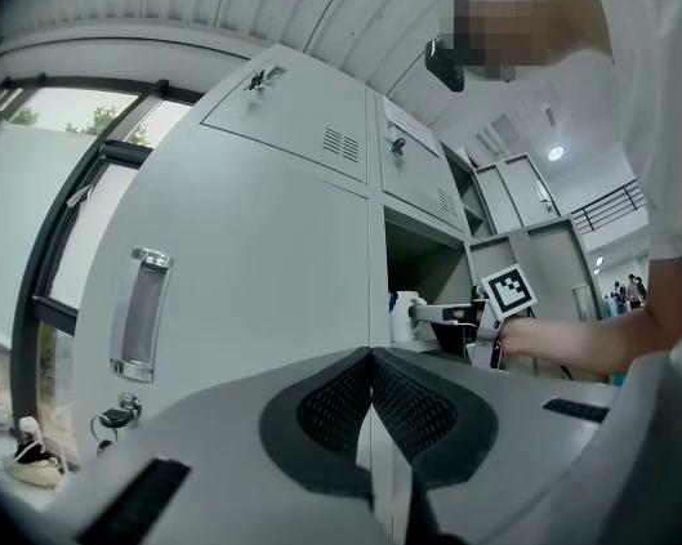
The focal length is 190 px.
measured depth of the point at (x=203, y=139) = 0.19 m.
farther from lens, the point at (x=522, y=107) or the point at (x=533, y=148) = The point at (x=533, y=148).
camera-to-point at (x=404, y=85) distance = 1.11 m.
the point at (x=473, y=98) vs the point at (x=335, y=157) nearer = The point at (x=335, y=157).
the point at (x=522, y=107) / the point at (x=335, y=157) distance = 5.22 m.
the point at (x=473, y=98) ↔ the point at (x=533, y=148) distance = 3.94 m.
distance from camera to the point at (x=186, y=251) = 0.16 m.
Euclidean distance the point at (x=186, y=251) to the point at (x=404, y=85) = 1.88 m.
